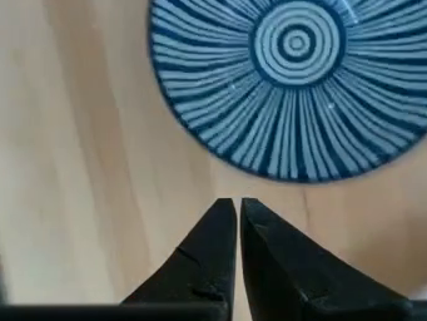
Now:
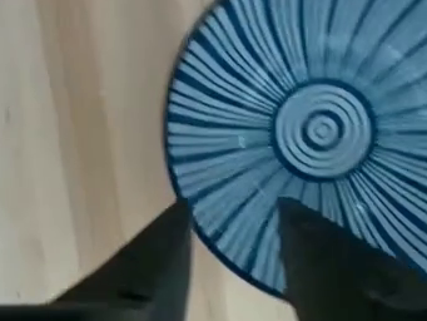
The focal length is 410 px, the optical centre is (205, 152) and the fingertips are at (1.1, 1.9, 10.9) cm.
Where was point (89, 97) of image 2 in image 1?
[85, 29]
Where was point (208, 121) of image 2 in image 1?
[191, 39]
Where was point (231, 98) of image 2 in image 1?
[210, 17]
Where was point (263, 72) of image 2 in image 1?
out of view
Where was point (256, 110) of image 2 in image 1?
[234, 29]
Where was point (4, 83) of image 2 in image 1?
[9, 25]
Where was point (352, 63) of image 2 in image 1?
out of view
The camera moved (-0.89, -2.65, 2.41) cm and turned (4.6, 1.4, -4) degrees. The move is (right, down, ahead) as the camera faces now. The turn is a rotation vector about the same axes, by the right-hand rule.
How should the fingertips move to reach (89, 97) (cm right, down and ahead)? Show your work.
Match in image 1: (85, 29)
Lens distortion: small
Without the rotation = (85, 29) rotated by (-4.6, -1.4, 4) degrees = (84, 55)
Disparity in y = 55 - 97 = -42 px
Pixels from centre = 55 - 152 = -97 px
Depth = (focal length * move down - pixels from centre * move ahead) / disparity = (410 * (-2.65) - (-97) * 2.41) / (-42) = (-1086.5 - (-233.77)) / (-42) = -852.73 / (-42) = 20.3 cm
Right of the camera = (x - centre x) * depth / focal length = (89 - 205) * 20.3 / 410 = -5.7 cm
Down from the camera = (y - centre y) * depth / focal length = (97 - 152) * 20.3 / 410 = -2.7 cm
From the fingertips = (right, down, depth) - fingertips = (-5.7, -2.7, 20.3) - (1.1, 1.9, 10.9) = (-6.8, -4.6, 9.4) cm
Would the fingertips close on that exact spot? no
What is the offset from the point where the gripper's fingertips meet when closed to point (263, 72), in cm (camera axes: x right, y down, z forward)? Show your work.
Match in image 1: out of view, so can't triangulate
Depth by eye ≈ 16.4 cm
Right of the camera = (x - centre x) * depth / focal length = (263 - 205) * 16.4 / 410 = 2.3 cm
Down from the camera = (y - centre y) * depth / focal length = (72 - 152) * 16.4 / 410 = -3.2 cm
From the fingertips = (right, down, depth) - fingertips = (2.3, -3.2, 16.4) - (1.1, 1.9, 10.9) = (1.2, -5.1, 5.5) cm
Would the fingertips close on that exact spot? no
